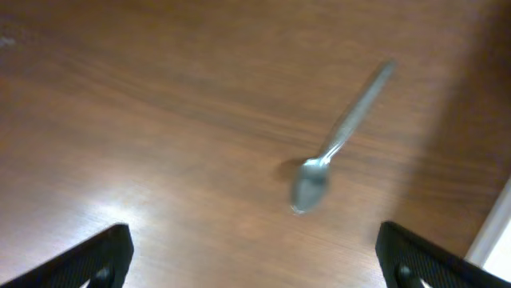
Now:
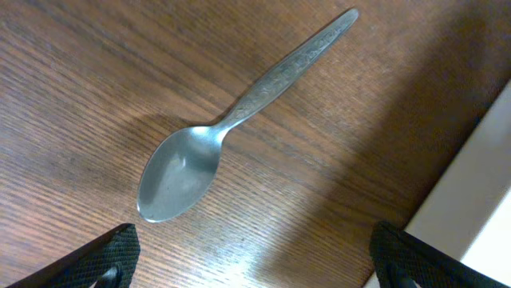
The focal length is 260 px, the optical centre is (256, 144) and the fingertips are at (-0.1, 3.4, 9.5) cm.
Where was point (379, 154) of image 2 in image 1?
[447, 146]
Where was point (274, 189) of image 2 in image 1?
[369, 185]
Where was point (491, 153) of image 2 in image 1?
out of view
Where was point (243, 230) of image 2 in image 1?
[355, 214]
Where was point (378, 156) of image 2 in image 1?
[446, 147]
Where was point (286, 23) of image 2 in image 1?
[344, 87]
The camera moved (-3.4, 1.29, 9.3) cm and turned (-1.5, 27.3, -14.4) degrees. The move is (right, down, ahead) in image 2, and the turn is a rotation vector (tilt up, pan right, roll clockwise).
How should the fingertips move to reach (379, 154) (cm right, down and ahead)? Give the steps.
Same point in image 1: (447, 146)
Lens distortion: small
With the camera's turn undone = (447, 146) rotated by (1.5, -27.3, 14.4) degrees = (294, 164)
Shift in x = 294 - 379 = -85 px
Pixels from centre = 294 - 256 = 38 px
Depth = (focal length × move right - pixels from centre × move ahead) / shift = (260 × (-3.4) - 38 × 9.3) / (-85) = (-884 - 353.4) / (-85) = -1237.4 / (-85) = 14.6 cm
Right of the camera = (x - centre x) × depth / focal length = (379 - 256) × 14.6 / 260 = 6.9 cm
Down from the camera = (y - centre y) × depth / focal length = (154 - 144) × 14.6 / 260 = 0.6 cm
From the fingertips = (right, down, depth) - fingertips = (6.9, 0.6, 14.6) - (-0.1, 3.4, 9.5) = (7.0, -2.8, 5.1) cm
Between the fingers? no
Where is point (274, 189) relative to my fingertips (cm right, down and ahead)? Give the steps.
Same point in image 1: (369, 185)
Lens distortion: small
With the camera's turn undone = (369, 185) rotated by (1.5, -27.3, 14.4) degrees = (228, 185)
Shift in x = 228 - 274 = -46 px
Pixels from centre = 228 - 256 = -28 px
Depth = (focal length × move right - pixels from centre × move ahead) / shift = (260 × (-3.4) - (-28) × 9.3) / (-46) = (-884 - (-260.4)) / (-46) = -623.6 / (-46) = 13.6 cm
Right of the camera = (x - centre x) × depth / focal length = (274 - 256) × 13.6 / 260 = 0.9 cm
Down from the camera = (y - centre y) × depth / focal length = (189 - 144) × 13.6 / 260 = 2.4 cm
From the fingertips = (right, down, depth) - fingertips = (0.9, 2.4, 13.6) - (-0.1, 3.4, 9.5) = (1.0, -1.0, 4.1) cm
Between the fingers? no
